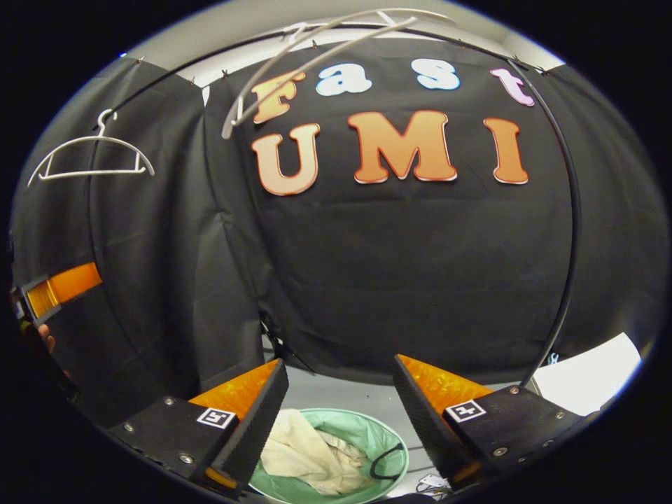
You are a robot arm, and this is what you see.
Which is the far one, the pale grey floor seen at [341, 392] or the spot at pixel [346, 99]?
the pale grey floor seen at [341, 392]
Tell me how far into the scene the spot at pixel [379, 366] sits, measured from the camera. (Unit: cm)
approximately 105.5 cm
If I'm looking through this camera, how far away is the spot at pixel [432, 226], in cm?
approximately 79.1 cm
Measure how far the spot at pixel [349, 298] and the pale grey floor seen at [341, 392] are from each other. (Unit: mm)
approximately 648 mm
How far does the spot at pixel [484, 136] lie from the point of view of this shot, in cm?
approximately 61.9 cm
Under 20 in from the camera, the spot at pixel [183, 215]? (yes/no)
no
